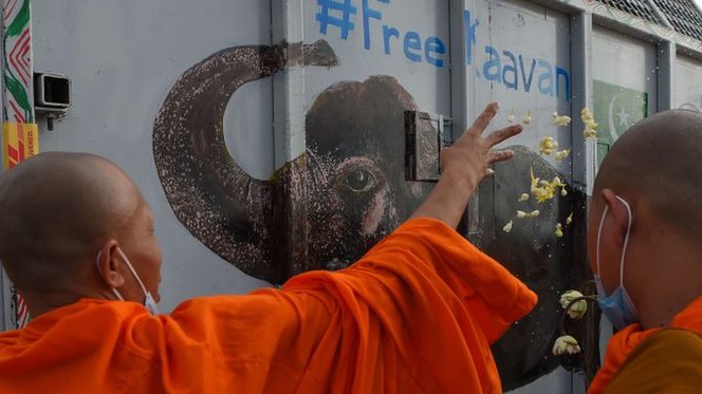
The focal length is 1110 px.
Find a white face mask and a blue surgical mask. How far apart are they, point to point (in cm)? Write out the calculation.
White face mask: at (148, 296), depth ≈ 141.8 cm
Blue surgical mask: at (620, 296), depth ≈ 134.3 cm
Offset across the image ≈ 58.5 cm
Depth offset = 141.8 - 134.3 = 7.5 cm
Distance = √(offset across the image² + depth offset²) = √(58.5² + 7.5²) = 59.0 cm
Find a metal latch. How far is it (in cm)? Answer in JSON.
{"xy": [424, 145], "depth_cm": 212.6}
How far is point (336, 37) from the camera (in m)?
1.954
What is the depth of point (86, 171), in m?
1.328
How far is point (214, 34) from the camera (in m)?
1.786
